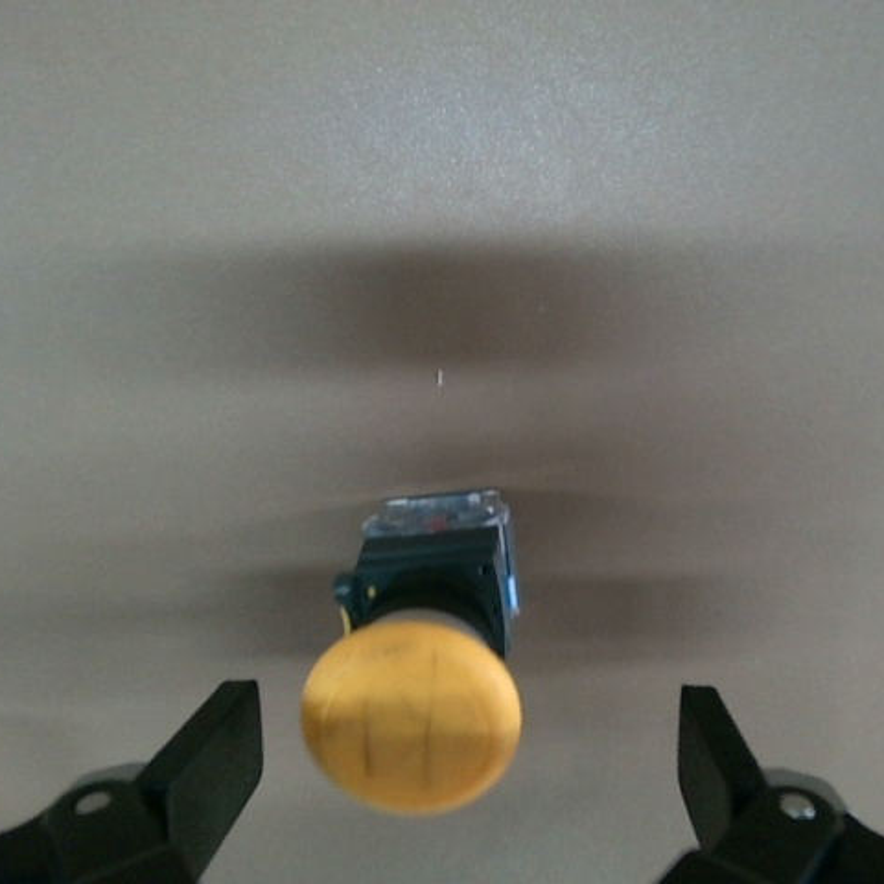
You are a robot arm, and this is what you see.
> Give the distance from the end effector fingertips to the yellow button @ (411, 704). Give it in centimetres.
Something like 5 cm.
